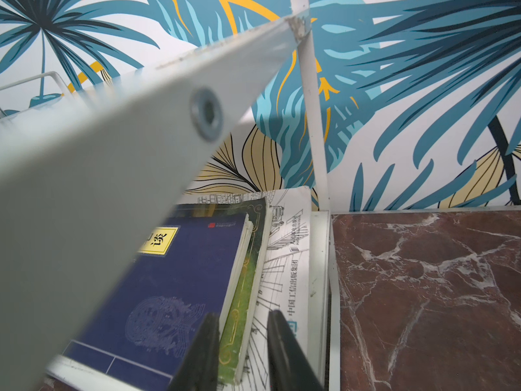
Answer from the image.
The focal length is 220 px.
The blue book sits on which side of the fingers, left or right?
left

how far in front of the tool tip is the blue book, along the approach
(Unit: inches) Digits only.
2.7

